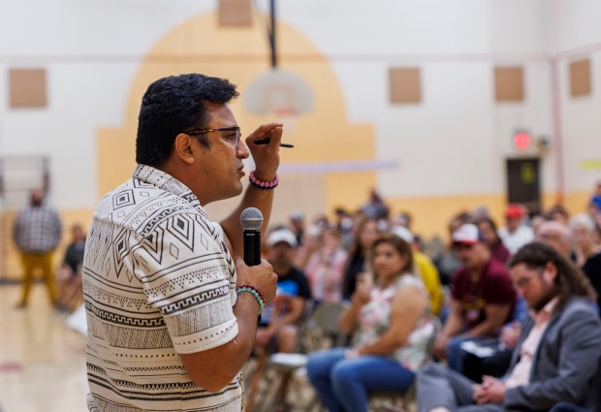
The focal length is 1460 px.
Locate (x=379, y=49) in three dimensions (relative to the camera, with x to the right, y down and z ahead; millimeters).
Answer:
(1448, -2860, 26724)

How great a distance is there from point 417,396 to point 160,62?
19025 millimetres

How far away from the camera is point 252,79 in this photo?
80.9 ft

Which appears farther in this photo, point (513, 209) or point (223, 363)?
point (513, 209)

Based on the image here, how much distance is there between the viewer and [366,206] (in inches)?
884

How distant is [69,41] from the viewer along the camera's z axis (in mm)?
24881

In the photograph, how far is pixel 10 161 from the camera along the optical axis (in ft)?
82.8

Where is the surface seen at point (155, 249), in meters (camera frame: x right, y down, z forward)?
(-0.25, 0.08, 2.52)

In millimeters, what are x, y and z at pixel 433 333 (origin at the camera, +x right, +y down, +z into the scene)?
(737, 708, 8067)

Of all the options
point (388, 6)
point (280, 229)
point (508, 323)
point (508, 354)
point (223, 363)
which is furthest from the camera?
point (388, 6)

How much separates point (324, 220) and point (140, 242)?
1888 cm

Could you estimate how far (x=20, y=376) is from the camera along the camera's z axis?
13337mm

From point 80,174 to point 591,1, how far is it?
10.1 metres

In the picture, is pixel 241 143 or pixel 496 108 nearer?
pixel 241 143

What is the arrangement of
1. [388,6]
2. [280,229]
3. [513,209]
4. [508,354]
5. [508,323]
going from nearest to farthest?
[508,354], [508,323], [280,229], [513,209], [388,6]

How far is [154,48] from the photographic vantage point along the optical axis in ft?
82.6

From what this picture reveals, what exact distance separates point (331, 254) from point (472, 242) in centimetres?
562

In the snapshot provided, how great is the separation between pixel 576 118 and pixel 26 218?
9474 millimetres

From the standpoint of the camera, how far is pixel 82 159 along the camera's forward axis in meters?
25.5

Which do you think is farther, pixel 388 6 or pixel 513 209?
pixel 388 6

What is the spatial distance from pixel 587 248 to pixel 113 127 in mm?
16666

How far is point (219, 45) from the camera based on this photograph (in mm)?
25611

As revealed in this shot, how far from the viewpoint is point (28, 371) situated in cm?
1371
